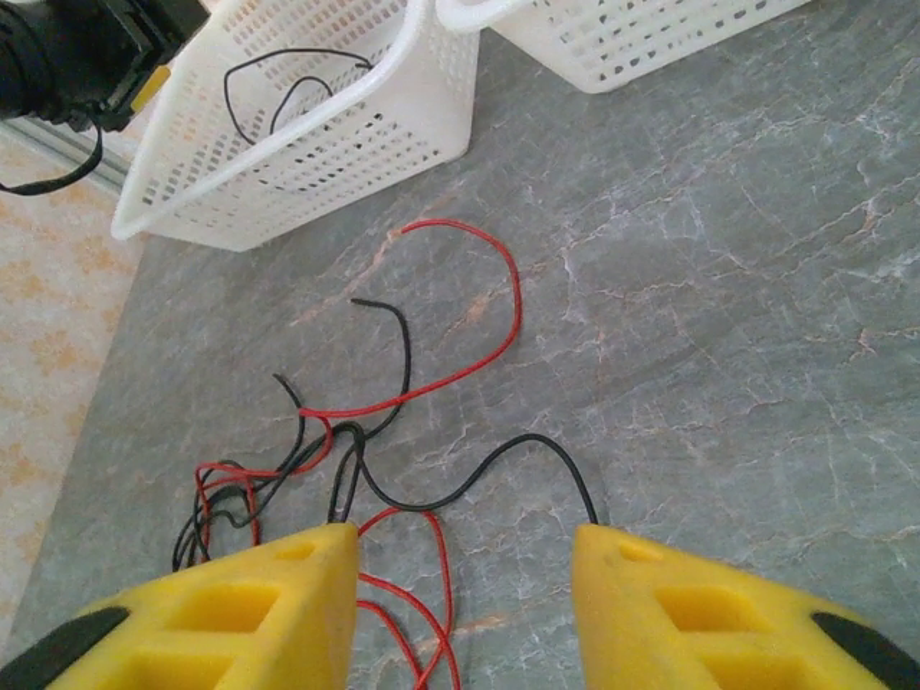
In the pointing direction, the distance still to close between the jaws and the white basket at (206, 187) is 318 mm.
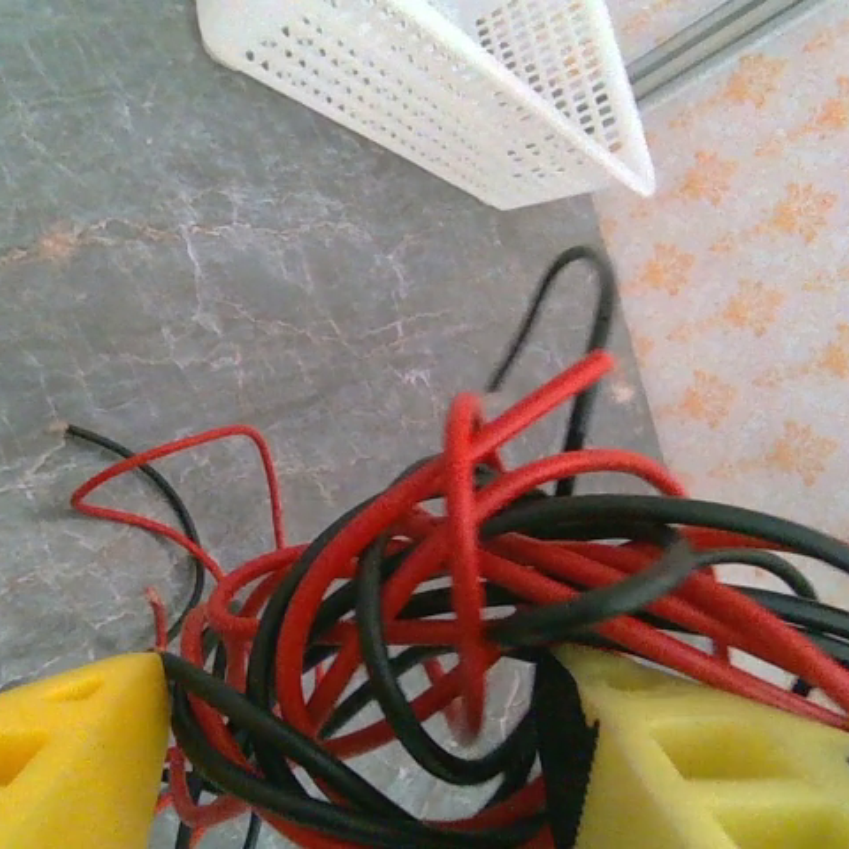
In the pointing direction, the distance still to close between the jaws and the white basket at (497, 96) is 317 mm.
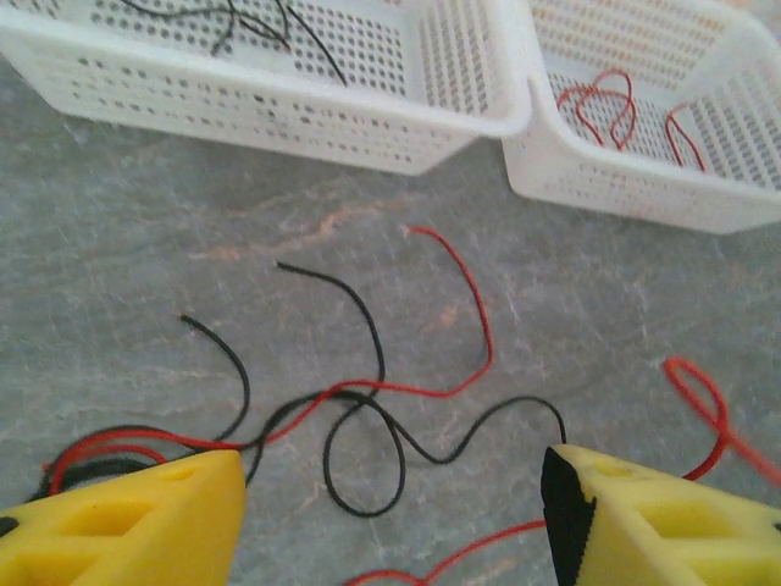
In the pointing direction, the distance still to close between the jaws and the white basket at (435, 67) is 400 mm.
